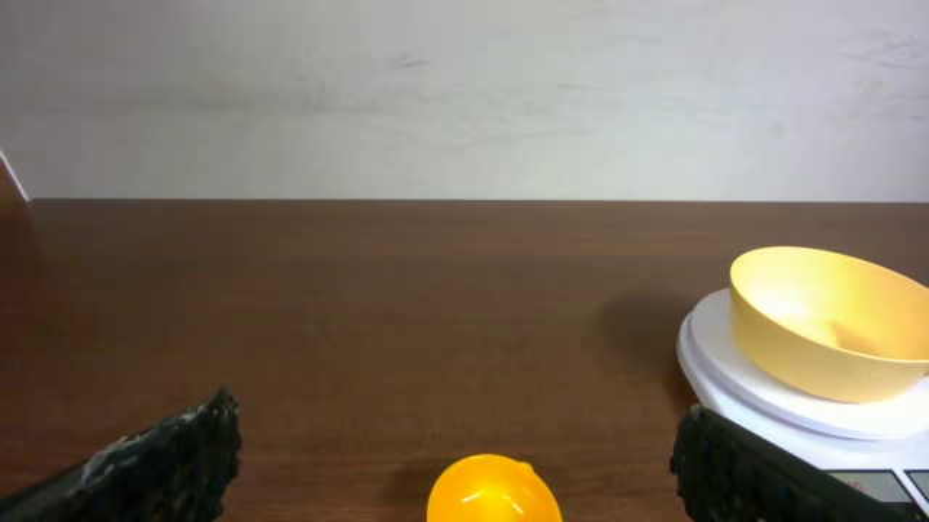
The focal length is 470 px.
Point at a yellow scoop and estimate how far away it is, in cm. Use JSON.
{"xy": [488, 490], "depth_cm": 24.2}
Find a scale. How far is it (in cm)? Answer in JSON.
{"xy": [862, 441], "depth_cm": 26.8}
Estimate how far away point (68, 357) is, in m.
0.356
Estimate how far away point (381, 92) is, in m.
0.557
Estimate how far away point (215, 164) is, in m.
0.597
